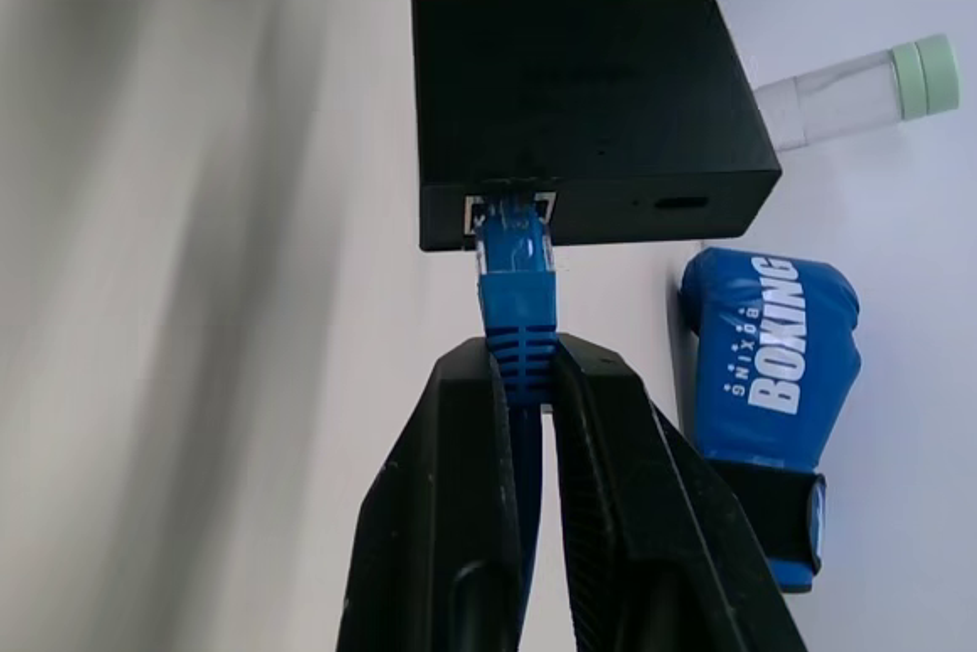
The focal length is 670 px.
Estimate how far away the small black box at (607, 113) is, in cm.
10.7
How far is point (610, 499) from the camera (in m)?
0.063
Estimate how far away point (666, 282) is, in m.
0.597
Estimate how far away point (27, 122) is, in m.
0.141
